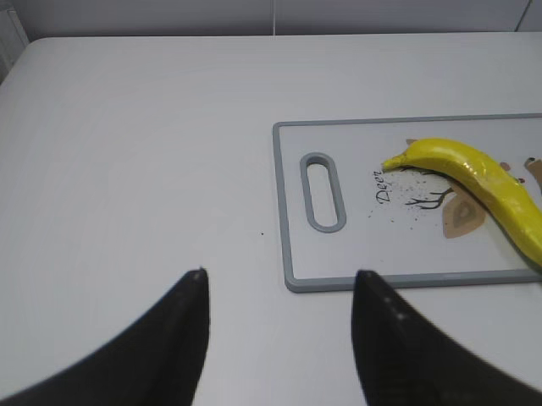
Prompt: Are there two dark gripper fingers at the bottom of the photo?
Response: Yes, two dark gripper fingers reach up from the bottom edge.

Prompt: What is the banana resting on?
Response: The banana is resting on a board with a grey rim.

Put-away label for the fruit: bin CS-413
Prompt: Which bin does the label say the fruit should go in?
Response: The label says the fruit should go in bin CS-413.

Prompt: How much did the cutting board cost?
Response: The photo can't show what the cutting board cost.

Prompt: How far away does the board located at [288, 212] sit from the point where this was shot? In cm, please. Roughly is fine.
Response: Approximately 44 cm.

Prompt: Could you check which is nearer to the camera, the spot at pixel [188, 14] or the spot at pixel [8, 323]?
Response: It's the spot at pixel [8, 323].

